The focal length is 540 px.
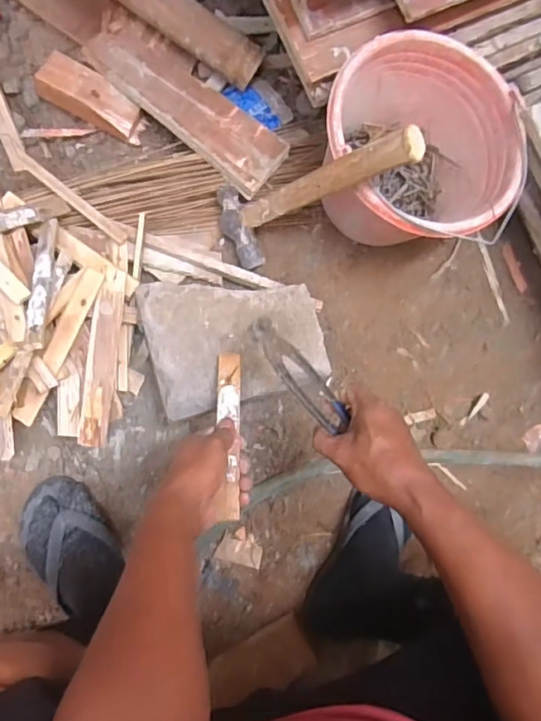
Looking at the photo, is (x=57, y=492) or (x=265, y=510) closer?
(x=57, y=492)

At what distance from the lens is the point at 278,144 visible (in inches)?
30.15

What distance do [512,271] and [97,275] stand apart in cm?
62.9

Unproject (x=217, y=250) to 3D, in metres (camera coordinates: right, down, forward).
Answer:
(-0.078, -0.154, 0.776)

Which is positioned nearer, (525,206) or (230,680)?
(230,680)

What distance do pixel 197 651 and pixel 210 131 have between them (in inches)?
25.90

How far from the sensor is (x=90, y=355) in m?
0.63

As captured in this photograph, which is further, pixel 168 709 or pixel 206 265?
pixel 206 265

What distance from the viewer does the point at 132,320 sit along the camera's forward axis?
2.215 feet

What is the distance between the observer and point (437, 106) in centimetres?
78.2

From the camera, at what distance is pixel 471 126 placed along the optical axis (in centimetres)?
77.4

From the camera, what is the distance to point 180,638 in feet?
1.17

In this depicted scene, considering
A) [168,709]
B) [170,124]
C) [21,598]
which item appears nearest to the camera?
[168,709]

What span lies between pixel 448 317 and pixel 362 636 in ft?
1.58

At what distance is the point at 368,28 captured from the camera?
70.7cm

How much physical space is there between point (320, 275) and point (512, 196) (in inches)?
10.12

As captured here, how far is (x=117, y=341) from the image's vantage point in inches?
25.92

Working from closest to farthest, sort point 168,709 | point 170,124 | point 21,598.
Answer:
point 168,709, point 21,598, point 170,124

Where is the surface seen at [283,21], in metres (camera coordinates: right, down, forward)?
(0.012, -0.416, 0.702)

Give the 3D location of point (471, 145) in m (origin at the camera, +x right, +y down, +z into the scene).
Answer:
(0.268, -0.288, 0.780)

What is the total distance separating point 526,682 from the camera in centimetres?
35.7

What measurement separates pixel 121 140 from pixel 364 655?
0.80 meters

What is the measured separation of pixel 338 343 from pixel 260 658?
452 mm
